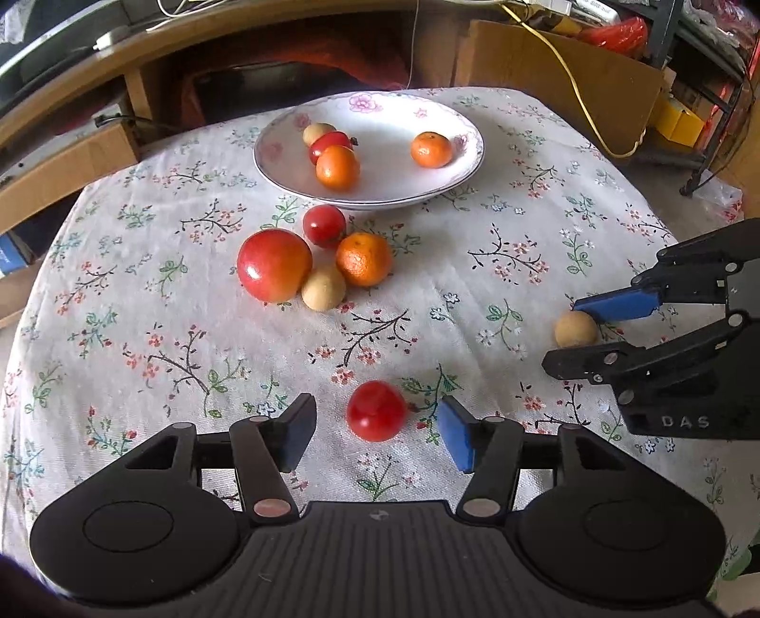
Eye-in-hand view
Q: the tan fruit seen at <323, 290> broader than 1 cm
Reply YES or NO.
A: YES
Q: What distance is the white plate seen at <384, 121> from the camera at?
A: Close to 30.3 cm.
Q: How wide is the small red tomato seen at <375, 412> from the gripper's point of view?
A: About 2.6 cm.
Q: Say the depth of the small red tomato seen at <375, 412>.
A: Approximately 14.4 cm.
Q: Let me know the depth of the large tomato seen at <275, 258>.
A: Estimated at 18.0 cm.
